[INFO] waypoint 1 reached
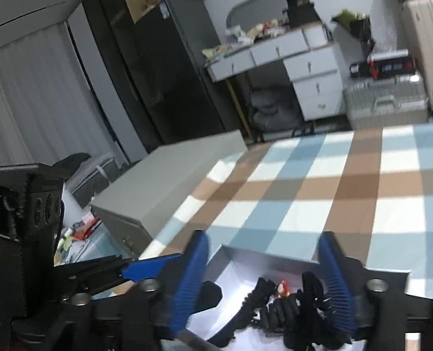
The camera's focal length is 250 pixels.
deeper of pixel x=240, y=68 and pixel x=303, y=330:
Pixel x=240, y=68
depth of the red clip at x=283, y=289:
203 mm
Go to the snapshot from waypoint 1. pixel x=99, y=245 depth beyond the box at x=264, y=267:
586 mm
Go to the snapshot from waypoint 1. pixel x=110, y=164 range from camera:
1698 mm
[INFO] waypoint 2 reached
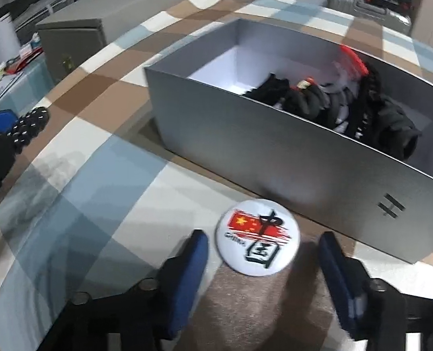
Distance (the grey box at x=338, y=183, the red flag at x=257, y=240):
49 mm
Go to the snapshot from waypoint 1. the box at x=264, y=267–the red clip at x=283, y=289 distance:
29 mm
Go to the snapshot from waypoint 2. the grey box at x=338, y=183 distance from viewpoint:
98 mm
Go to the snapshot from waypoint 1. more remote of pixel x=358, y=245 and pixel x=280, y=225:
Pixel x=280, y=225
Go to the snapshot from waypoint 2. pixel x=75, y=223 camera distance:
142 mm
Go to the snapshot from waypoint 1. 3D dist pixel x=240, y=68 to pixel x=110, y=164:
1167 mm
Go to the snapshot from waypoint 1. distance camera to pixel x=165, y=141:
2646 mm
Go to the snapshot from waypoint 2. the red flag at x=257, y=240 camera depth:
120 mm
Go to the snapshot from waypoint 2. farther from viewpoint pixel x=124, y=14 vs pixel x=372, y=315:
Pixel x=124, y=14
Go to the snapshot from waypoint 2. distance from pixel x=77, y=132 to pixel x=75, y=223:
92 mm
